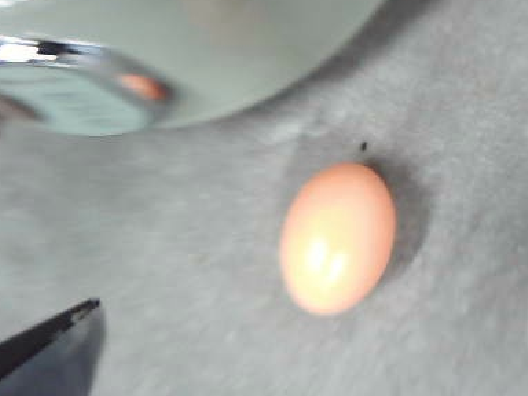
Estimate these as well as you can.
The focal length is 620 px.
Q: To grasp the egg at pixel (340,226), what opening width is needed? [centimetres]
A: 4.2 cm.
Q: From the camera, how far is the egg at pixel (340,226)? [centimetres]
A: 22.7 cm.
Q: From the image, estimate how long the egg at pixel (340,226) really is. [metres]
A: 0.060 m.
